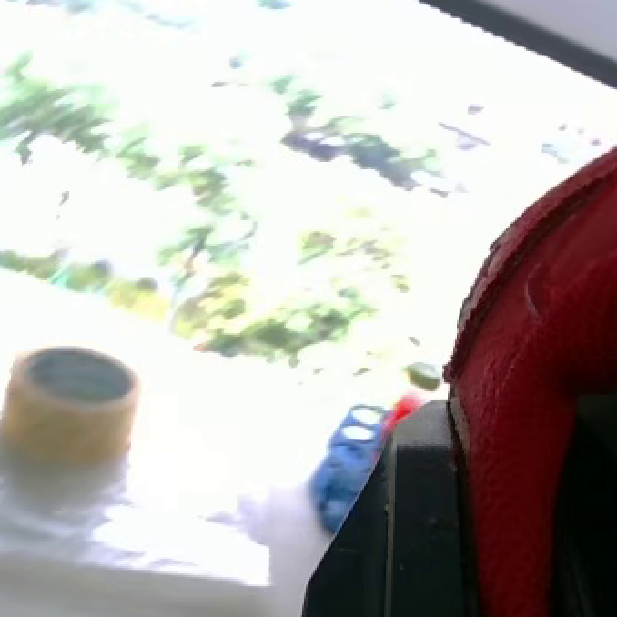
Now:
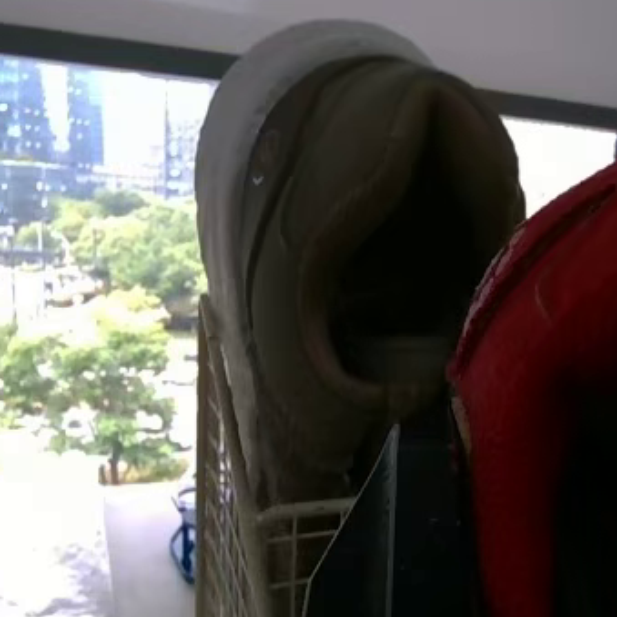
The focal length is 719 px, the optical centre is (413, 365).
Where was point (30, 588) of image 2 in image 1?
[202, 494]
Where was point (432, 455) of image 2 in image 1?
on the gripper
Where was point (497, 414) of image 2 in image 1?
on the gripper
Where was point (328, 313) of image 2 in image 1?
out of view
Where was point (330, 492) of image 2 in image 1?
out of view
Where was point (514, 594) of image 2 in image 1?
on the gripper
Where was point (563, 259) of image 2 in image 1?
on the gripper
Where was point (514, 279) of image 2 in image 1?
on the gripper
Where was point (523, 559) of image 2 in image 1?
on the gripper
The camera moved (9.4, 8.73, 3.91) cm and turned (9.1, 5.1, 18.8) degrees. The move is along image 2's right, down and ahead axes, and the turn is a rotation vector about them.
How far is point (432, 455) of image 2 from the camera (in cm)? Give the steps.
In image 1: it moves with the camera, so can't triangulate
Depth by eye ≈ 7.2 cm
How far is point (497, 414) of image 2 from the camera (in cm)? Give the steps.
In image 1: it moves with the camera, so can't triangulate
Depth by eye ≈ 6.3 cm
